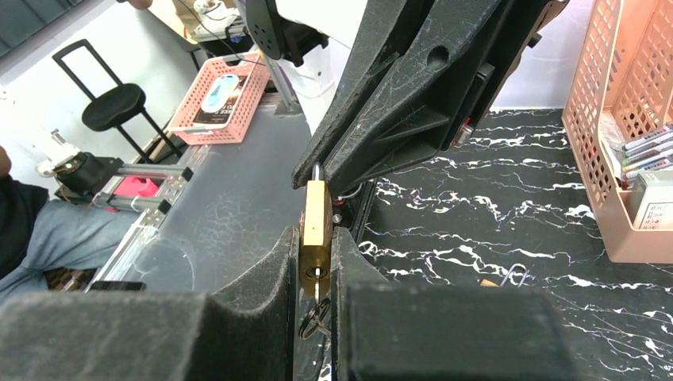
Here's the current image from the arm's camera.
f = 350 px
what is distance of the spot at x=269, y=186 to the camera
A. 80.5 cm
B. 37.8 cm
A. 80.5 cm

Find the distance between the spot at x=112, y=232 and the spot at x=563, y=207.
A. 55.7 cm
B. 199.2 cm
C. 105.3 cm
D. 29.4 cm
C. 105.3 cm

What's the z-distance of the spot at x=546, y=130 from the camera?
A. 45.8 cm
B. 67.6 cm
B. 67.6 cm

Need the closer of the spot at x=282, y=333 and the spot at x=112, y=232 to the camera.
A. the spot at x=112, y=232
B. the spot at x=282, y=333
B. the spot at x=282, y=333

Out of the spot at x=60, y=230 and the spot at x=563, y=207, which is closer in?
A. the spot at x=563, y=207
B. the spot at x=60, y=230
A. the spot at x=563, y=207

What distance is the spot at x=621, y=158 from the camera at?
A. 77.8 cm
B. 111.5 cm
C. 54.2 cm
C. 54.2 cm

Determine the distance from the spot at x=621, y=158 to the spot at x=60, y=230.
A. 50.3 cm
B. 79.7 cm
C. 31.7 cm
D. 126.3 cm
D. 126.3 cm

